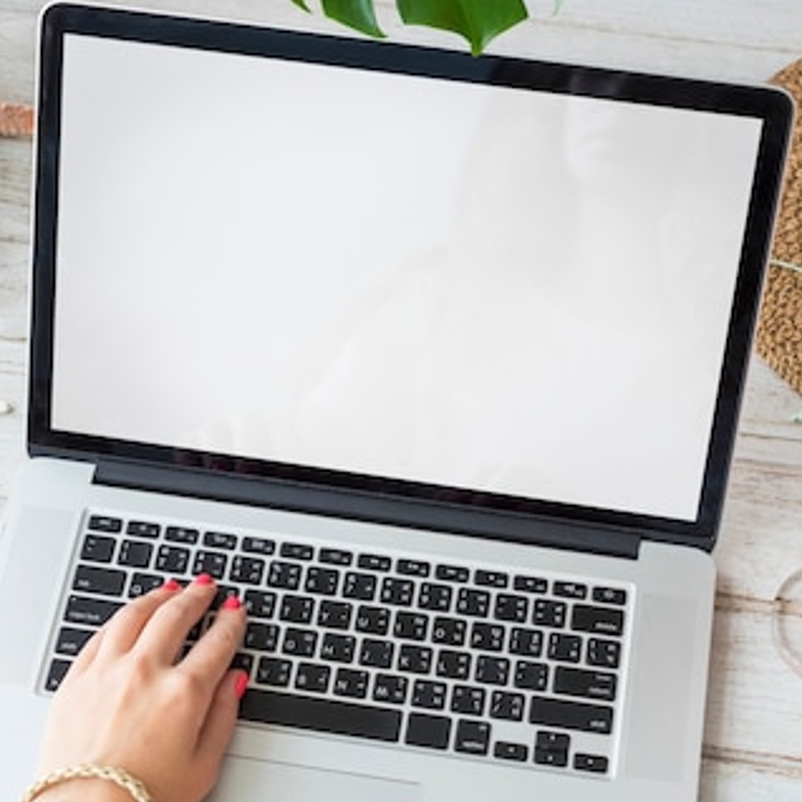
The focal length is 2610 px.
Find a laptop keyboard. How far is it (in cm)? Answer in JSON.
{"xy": [382, 641], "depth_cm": 125.3}
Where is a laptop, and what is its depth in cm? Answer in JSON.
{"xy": [382, 457], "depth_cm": 127.4}
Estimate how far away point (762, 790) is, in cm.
123.5
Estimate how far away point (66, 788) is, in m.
1.194
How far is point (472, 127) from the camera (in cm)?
120.0
